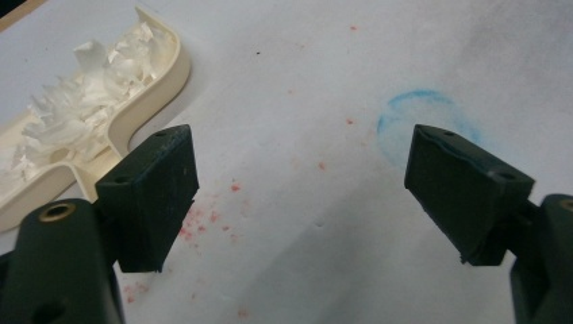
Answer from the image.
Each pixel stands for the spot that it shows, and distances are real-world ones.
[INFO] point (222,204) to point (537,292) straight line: 12.4 centimetres.
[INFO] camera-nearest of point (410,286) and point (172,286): Point (410,286).
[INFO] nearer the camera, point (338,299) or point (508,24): Point (338,299).
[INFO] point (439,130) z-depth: 9.5 centimetres.
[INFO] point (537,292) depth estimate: 6.2 centimetres.
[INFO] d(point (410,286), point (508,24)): 15.3 centimetres.
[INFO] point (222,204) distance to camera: 15.1 centimetres.
